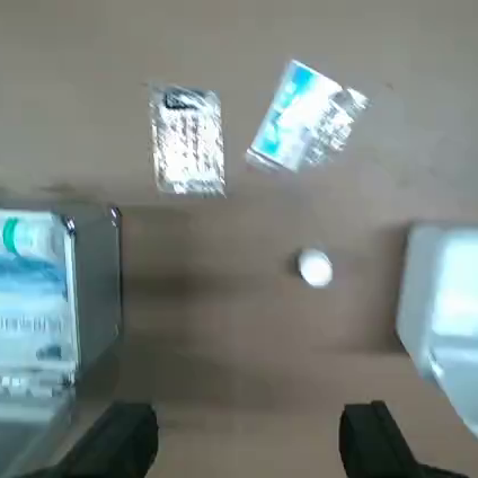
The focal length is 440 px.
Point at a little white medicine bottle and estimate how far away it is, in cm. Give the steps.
Pixel: (316, 267)
Edges: (315, 249), (315, 286)
Apparent size = 286 − 249 = 37 px
Actual size ≈ 4.1 cm
Depth = focal length × actual size ÷ apparent size = 440 × 4.1 ÷ 37 = 48.8 cm
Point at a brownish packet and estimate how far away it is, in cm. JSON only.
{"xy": [189, 140], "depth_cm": 48.2}
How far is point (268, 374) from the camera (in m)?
0.549
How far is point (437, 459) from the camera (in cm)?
57.4
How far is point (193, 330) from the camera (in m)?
0.537
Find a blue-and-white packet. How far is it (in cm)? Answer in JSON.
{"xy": [307, 116], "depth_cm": 47.4}
